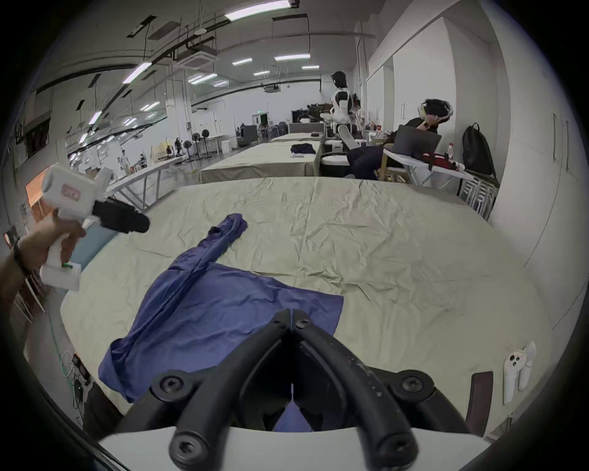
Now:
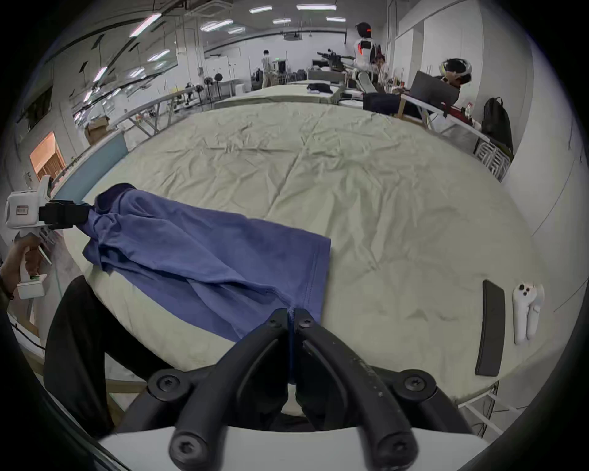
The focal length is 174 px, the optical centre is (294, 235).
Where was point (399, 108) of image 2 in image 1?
[382, 162]
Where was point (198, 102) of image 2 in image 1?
[187, 158]
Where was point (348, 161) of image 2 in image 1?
[345, 281]
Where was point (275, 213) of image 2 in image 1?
hidden
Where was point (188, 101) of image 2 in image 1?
[178, 156]
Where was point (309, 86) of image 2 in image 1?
[293, 148]
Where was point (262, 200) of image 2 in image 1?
hidden
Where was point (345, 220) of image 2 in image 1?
hidden
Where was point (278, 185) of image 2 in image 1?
hidden
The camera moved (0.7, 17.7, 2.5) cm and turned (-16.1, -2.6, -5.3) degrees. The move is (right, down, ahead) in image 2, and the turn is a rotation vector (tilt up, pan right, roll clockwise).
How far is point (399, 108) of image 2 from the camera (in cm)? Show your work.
Match in image 1: (382, 162)
Lens distortion: too large to triangulate
Depth ≈ 100.0 cm
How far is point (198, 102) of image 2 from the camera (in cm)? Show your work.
Match in image 1: (187, 158)
Lens distortion: too large to triangulate
Depth ≈ 481.0 cm
